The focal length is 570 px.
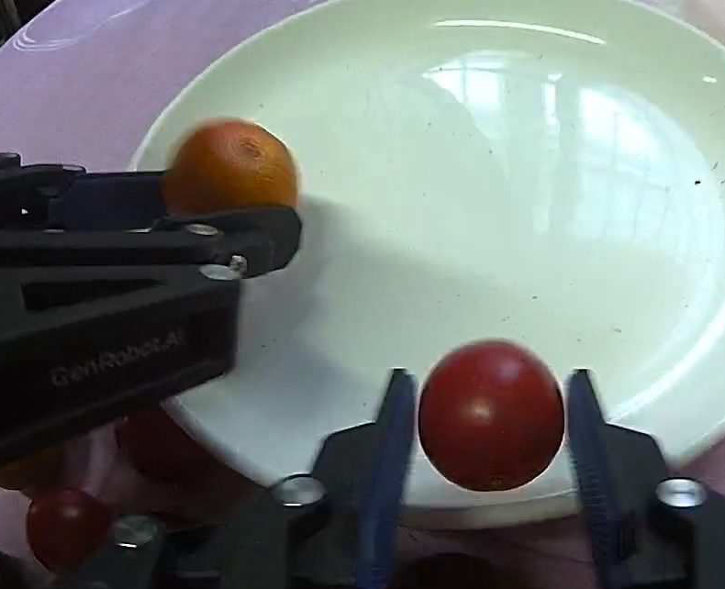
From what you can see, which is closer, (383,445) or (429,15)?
(383,445)

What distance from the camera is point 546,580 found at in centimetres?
13.2

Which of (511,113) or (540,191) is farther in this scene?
(511,113)

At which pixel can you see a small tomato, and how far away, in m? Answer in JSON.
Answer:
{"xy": [64, 527], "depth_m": 0.145}

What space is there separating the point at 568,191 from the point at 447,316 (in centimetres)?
6.8

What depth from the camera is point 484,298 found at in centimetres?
17.9

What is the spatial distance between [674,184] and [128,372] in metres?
0.192

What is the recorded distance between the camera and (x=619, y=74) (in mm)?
219

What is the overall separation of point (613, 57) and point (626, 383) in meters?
0.158

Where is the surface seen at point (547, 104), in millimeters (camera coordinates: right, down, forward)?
(77, -82, 223)

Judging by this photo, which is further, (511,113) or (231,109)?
(231,109)

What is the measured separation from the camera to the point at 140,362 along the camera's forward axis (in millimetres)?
83

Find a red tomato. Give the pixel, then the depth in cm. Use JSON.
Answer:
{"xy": [493, 416], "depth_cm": 10.0}

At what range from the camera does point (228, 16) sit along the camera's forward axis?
332 mm

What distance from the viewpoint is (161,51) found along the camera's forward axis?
32.7cm

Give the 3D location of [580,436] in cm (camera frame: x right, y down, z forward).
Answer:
(3.7, 2.6, 9.3)

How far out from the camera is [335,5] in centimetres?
25.7

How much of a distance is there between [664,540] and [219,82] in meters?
0.244

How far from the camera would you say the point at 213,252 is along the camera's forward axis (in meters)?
0.117

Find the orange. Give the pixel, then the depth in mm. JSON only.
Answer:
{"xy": [229, 166], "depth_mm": 159}
